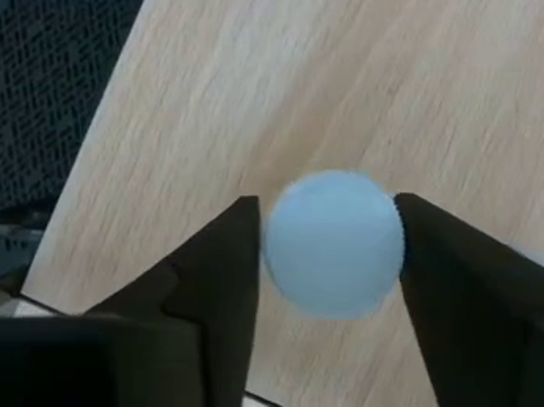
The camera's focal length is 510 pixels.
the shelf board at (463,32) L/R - Right.
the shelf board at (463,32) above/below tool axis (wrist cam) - Up 3.1 centimeters.
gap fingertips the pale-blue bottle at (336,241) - 2.1 centimeters.
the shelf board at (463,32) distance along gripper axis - 5.8 centimeters.
